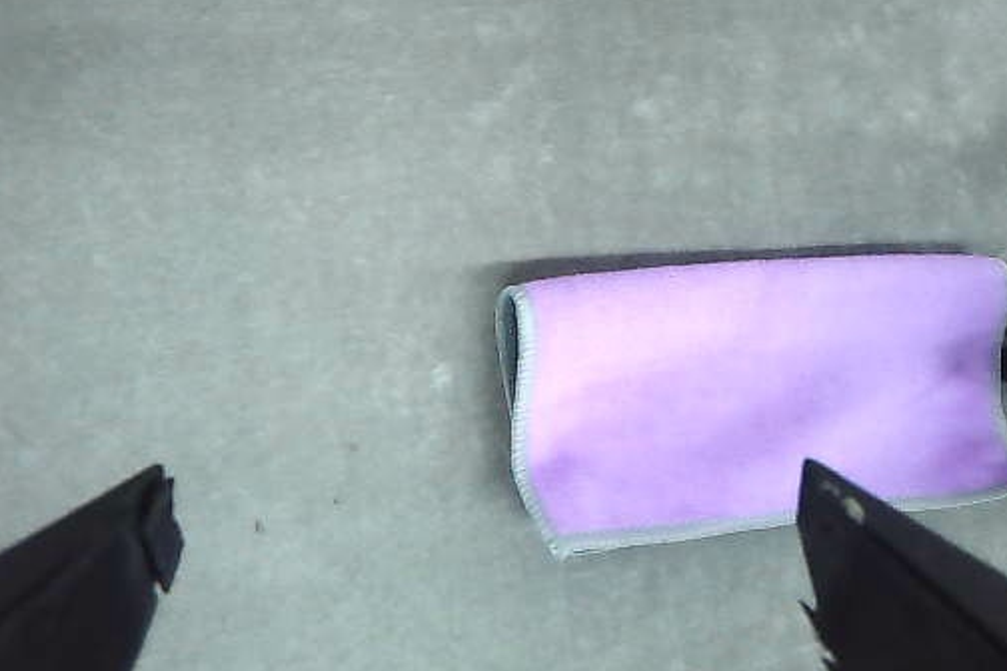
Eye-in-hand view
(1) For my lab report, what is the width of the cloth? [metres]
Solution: 0.116 m
